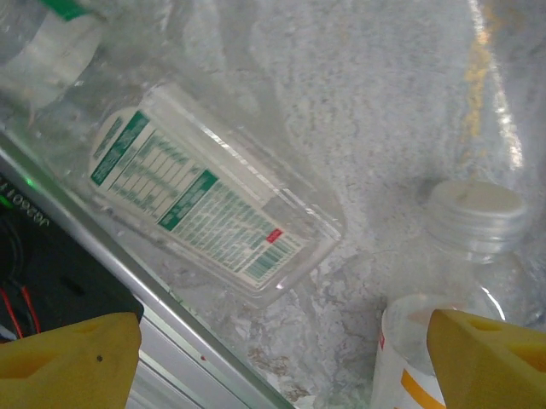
Where in the image can you see a white-capped bottle? If it isn't there, say absent. -> x=473, y=217
So how far away from us is the spot at x=215, y=348 in this picture? -> From where the picture was taken, the spot at x=215, y=348 is about 0.226 meters away.
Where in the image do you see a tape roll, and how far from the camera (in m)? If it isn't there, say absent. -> absent
Find the green-printed label. Give the pixel, then the depth in m. If it isn't there, say absent. -> x=200, y=204, 0.109 meters
Which is nearest the camera out of the spot at x=374, y=243 and the spot at x=114, y=346? -> In this photo, of the spot at x=374, y=243 and the spot at x=114, y=346, the one closer to the camera is the spot at x=114, y=346.
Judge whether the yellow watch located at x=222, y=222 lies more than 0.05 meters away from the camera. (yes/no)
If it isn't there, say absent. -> absent
